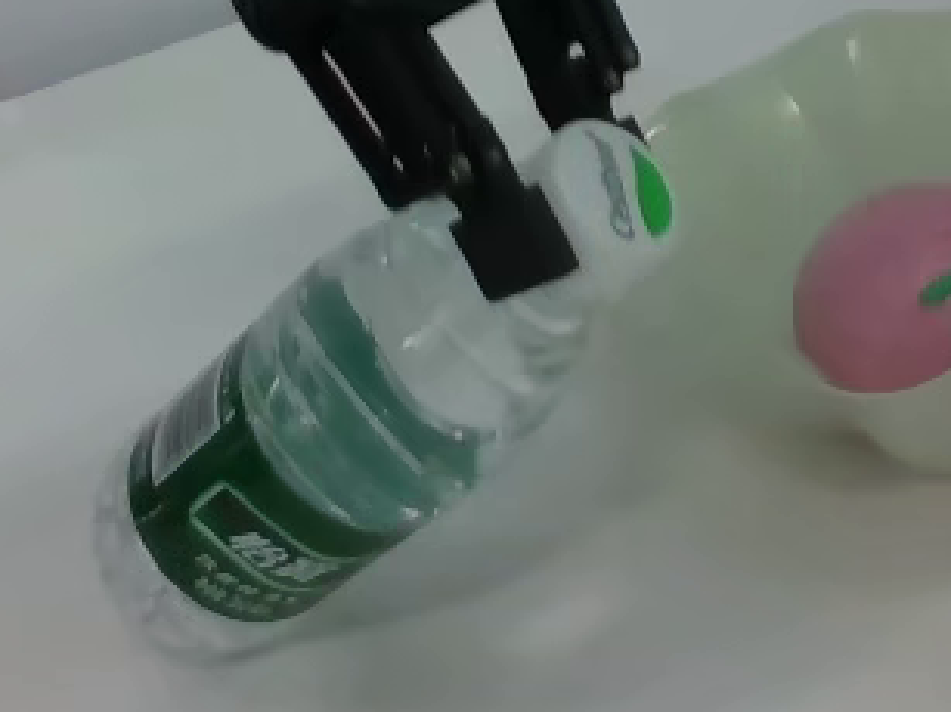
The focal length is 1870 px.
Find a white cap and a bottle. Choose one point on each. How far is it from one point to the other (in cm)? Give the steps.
White cap: at (599, 174), depth ≈ 37.2 cm
Bottle: at (385, 385), depth ≈ 37.8 cm
Gap across the image ≈ 6.0 cm
Depth gap = 37.8 − 37.2 = 0.6 cm
Distance = √(gap across the image² + depth gap²) = √(6.0² + 0.6²) = 6.0 cm
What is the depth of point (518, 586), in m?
0.460
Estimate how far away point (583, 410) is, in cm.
52.5
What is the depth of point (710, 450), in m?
0.496
